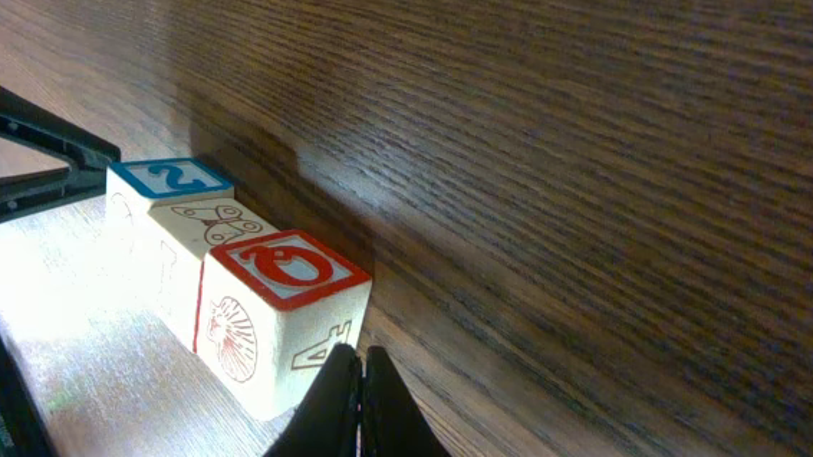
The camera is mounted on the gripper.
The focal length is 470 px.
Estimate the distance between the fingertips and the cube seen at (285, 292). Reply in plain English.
Straight-line range from the fingertips to the cube seen at (285, 292): 2.2 cm.

